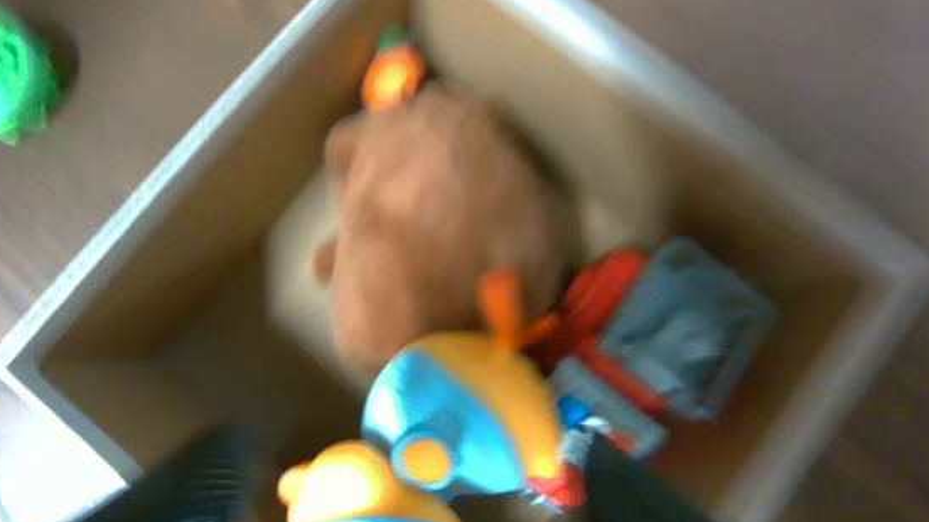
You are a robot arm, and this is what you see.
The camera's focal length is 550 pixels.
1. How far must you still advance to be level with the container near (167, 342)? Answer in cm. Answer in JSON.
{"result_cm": 12.6}
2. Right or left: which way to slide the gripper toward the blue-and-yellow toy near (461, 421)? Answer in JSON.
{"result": "right"}
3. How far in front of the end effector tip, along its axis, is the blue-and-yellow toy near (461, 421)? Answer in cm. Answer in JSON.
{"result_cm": 3.8}
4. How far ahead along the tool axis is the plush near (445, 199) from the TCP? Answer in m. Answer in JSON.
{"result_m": 0.088}
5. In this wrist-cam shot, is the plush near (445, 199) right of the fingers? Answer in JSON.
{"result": true}
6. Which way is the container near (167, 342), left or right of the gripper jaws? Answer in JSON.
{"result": "left"}
